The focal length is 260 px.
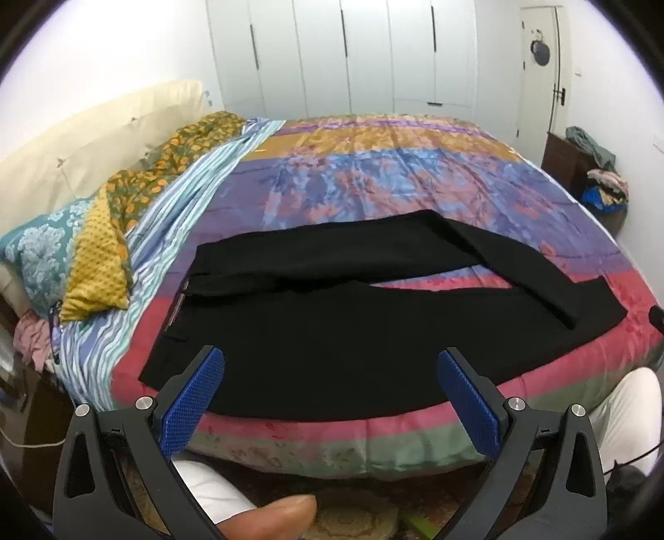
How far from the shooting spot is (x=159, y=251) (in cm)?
57.1

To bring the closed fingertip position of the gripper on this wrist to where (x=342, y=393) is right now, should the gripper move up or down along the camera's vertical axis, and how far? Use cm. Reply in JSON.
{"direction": "down", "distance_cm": 10.9}

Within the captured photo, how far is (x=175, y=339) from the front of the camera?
1.183 ft

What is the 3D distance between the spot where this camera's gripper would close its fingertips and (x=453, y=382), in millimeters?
66

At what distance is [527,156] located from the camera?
216.1 centimetres

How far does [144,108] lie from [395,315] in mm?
1364

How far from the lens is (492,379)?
26.1cm

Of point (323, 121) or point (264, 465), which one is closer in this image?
point (264, 465)

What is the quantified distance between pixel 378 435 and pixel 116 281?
0.590 meters

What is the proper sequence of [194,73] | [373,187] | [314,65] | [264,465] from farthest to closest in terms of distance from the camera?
[314,65], [194,73], [373,187], [264,465]

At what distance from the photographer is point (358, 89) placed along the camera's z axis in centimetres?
184.0

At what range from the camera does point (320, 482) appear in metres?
0.543

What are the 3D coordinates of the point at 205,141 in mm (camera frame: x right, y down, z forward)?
(-584, -629, 989)

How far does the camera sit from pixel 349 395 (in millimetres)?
285

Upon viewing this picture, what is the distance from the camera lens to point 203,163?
0.834 m

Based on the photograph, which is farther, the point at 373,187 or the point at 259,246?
the point at 373,187

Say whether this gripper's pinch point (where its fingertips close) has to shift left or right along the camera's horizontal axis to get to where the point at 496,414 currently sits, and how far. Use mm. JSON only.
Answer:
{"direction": "right", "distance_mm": 53}

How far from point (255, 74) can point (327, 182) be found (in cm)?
197.0

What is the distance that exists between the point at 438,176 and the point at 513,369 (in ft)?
2.012

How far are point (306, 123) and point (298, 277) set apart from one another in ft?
4.266

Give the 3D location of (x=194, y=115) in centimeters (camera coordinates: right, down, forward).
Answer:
(-83.5, -99.0, 120.7)

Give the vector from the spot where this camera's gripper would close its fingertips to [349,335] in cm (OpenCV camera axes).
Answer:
(2.9, 5.0, 21.8)

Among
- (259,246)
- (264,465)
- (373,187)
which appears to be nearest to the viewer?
(264,465)

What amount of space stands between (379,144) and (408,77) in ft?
4.974

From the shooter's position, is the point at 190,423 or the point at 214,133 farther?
the point at 214,133

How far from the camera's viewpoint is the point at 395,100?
1882 mm

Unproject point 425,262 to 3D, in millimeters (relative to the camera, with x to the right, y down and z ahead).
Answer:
(177, -23, 445)
